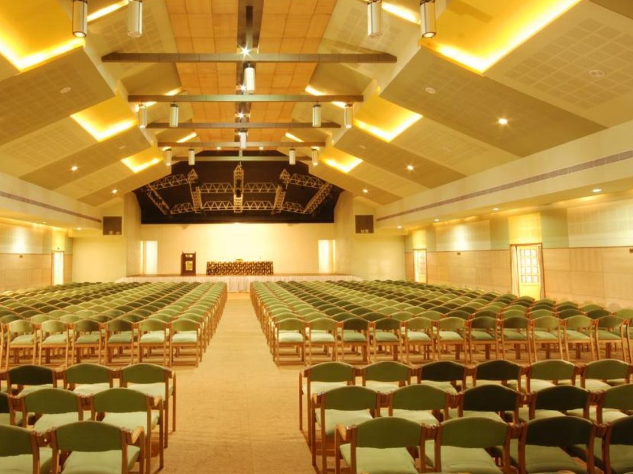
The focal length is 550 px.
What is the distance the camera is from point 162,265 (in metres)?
33.5

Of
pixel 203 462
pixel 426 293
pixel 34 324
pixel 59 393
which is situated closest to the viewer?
pixel 59 393

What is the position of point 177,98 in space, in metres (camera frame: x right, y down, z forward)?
(-3.74, -3.72, 14.19)

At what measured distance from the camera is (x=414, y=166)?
1988 centimetres

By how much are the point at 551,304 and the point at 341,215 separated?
21132 millimetres

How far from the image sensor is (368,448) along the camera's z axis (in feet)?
13.6

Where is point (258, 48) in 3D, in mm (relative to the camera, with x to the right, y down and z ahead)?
(-1460, -4666, 13321)

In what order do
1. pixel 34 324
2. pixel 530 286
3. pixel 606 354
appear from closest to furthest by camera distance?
pixel 34 324 < pixel 606 354 < pixel 530 286

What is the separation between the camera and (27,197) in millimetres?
16831

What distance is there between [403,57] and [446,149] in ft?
17.1

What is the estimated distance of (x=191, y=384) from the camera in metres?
8.13

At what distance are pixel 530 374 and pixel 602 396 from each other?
113 centimetres

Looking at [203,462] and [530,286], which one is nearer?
[203,462]

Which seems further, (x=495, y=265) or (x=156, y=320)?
(x=495, y=265)

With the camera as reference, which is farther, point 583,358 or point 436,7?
point 583,358

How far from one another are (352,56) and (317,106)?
3.39 metres

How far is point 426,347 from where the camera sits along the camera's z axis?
1092cm

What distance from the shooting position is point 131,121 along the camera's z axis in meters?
16.4

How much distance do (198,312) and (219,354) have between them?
92 cm

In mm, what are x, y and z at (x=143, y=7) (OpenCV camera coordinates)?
(-3464, -4588, 10377)

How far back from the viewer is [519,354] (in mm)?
11910

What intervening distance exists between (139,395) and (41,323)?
5852mm

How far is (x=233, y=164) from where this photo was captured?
29608 mm
